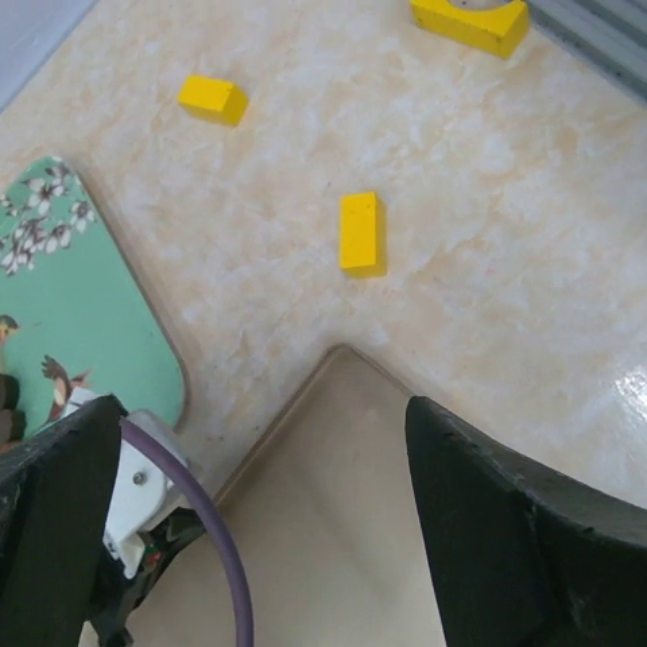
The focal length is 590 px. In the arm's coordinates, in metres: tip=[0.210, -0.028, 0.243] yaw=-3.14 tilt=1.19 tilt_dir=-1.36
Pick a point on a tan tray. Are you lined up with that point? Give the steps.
Tan tray: at (318, 508)
Going straight down, the gripper lands at: (446, 454)
Error right in the picture ≈ -0.084 m
Error up in the picture ≈ -0.032 m
Picture right, in the arm's axes = (cos(yaw), sin(yaw)) = (cos(-3.14), sin(-3.14)) = (-1.000, -0.002)
Picture up, in the arm's axes = (-sin(yaw), cos(yaw)) = (0.002, -1.000)
Move = error right · picture right + error up · picture up = -0.084 · (-1.000, -0.002) + (-0.032) · (0.002, -1.000) = (0.084, 0.032) m
New position = tip + move = (0.210, -0.028) + (0.084, 0.032) = (0.294, 0.004) m
Distance to move = √(0.084² + 0.032²) = 0.090 m
Lined up (within 0.02 m)? 0.090 ≥ 0.02, so no
